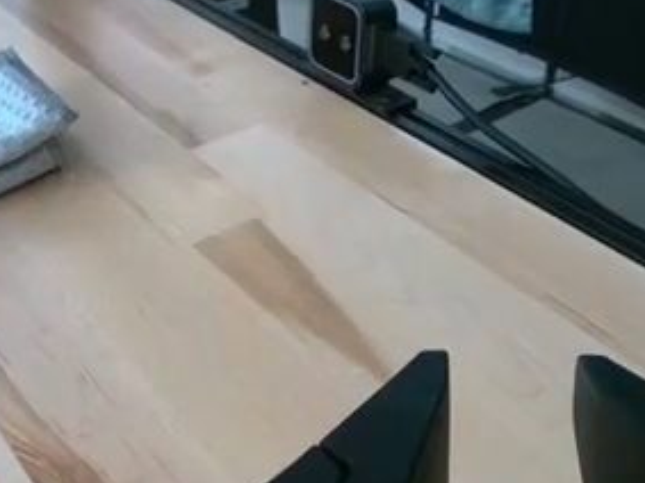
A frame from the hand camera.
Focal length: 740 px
[request] Pick the nearer of the spot at (552,78) and the spot at (609,420).
[reply] spot at (609,420)
[request] Which of the spot at (595,62) and the spot at (320,427) is at the front, depth-wise?
[reply] spot at (320,427)
[request] i need the depth for the spot at (409,420)
In cm, please. No need to be exact. Leave out the unit.
[reply] 8
[request] Is distance camera to the spot at (222,206) smaller than 20 centimeters?
[reply] No.
[request] How far does the camera sit from the spot at (518,404), in cm? No need to be exact. Leave out the unit.
[reply] 26
[request] How far is the spot at (222,206) from the spot at (518,404), in cm? No need to be exact. Leave out the unit.
[reply] 19
